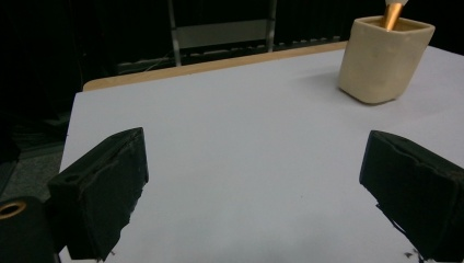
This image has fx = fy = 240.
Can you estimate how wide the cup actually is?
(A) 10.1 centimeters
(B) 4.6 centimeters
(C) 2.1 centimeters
(A) 10.1 centimeters
